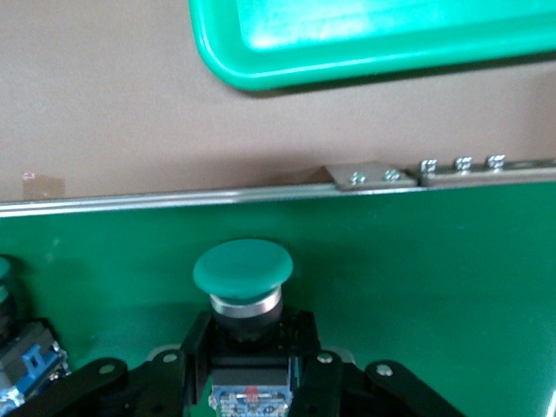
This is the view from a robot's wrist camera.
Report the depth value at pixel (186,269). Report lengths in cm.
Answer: 15.4 cm
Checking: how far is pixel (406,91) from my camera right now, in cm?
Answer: 19.4 cm
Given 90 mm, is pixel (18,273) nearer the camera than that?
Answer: no
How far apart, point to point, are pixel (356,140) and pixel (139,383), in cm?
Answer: 16.5 cm
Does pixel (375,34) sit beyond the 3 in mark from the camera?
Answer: yes
